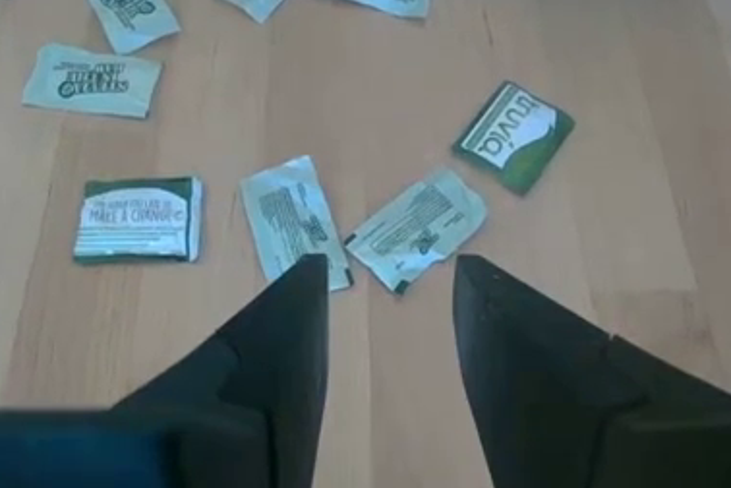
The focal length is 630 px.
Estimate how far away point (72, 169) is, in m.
0.284
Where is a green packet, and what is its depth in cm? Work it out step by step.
Position in the image: (517, 132)
Edge pixels: (480, 112), (550, 160)
Size in the image = sqrt((550 - 480)^2 + (160 - 112)^2) = 85 px
Physical size ≈ 4.0 cm
Distance = focal length * physical size / size in the image = 630 * 4.0 / 85 = 29.6 cm
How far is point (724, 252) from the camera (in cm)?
27.4
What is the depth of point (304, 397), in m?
0.076
